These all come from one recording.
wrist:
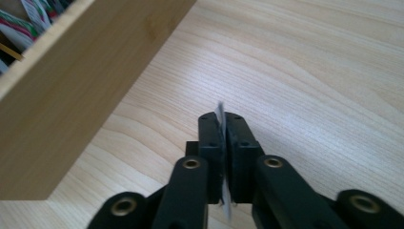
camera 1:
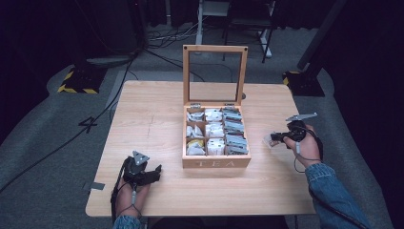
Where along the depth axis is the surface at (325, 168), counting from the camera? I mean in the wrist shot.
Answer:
13.7 centimeters
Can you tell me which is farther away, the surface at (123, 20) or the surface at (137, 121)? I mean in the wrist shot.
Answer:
The surface at (137, 121)
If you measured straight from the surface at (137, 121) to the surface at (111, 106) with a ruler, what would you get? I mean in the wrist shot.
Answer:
2.7 centimeters
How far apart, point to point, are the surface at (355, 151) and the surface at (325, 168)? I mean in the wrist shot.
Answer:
2.3 centimeters
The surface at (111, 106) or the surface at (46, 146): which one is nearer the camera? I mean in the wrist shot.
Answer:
The surface at (46, 146)
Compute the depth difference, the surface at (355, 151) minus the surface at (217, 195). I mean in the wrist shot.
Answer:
5.8 centimeters
